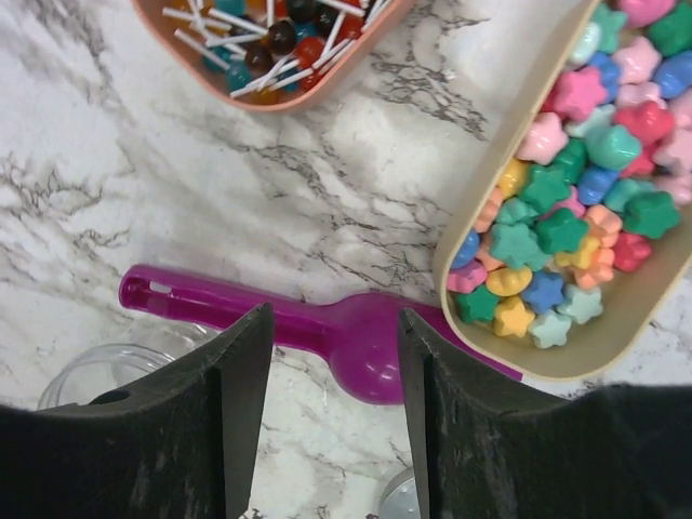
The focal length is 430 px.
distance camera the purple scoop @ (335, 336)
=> Somewhere near 22.6 centimetres.
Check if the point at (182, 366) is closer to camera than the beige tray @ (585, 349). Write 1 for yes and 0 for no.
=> 1
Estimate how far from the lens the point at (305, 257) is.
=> Around 24.6 centimetres.
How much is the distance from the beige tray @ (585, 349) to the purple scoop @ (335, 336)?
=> Close to 13.3 centimetres.
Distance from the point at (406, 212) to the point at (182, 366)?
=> Around 16.7 centimetres.
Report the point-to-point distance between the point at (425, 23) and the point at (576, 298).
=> roughly 16.4 centimetres
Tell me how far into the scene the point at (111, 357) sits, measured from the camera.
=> The point at (111, 357) sits about 26.7 centimetres away.
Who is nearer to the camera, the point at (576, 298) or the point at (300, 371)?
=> The point at (576, 298).
